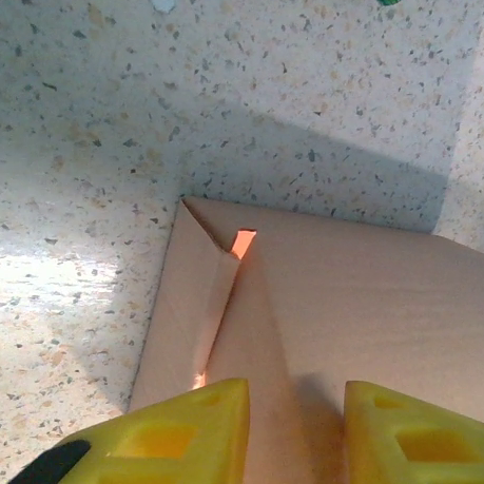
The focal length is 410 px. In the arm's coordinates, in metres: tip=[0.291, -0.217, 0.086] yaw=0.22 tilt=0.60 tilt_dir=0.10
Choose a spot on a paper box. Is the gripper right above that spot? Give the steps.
Paper box: at (329, 304)
Going straight down, the gripper lands at: (296, 402)
Gap right in the image: about 0.023 m
Gap up in the image: about 0.006 m
Image right, in the arm's axes = (cos(yaw), sin(yaw)) = (cos(0.22), sin(0.22)) = (0.976, 0.218)
Image up, in the arm's axes = (-sin(yaw), cos(yaw)) = (-0.218, 0.976)
Move = gap right * image right + gap up * image up = 0.023 * (0.976, 0.218) + 0.006 * (-0.218, 0.976) = (0.021, 0.011) m
New position = tip + move = (0.291, -0.217) + (0.021, 0.011) = (0.312, -0.206) m
Length of the move = sqrt(0.021^2 + 0.011^2) = 0.024 m
Lined up (within 0.02 m)? 0.024 >= 0.02, so no
